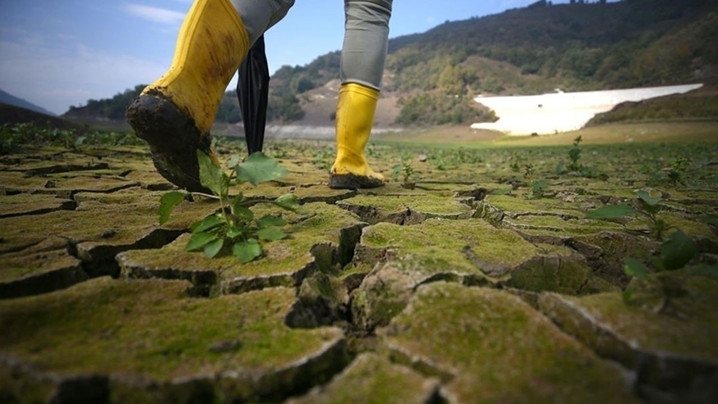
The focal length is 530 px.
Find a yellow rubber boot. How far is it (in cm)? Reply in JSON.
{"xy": [354, 138], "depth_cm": 139.4}
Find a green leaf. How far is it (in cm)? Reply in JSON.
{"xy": [259, 169], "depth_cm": 78.3}
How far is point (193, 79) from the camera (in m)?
0.998
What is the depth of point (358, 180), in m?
1.454
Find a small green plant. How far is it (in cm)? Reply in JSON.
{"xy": [233, 209], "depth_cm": 81.1}
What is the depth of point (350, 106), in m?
1.376
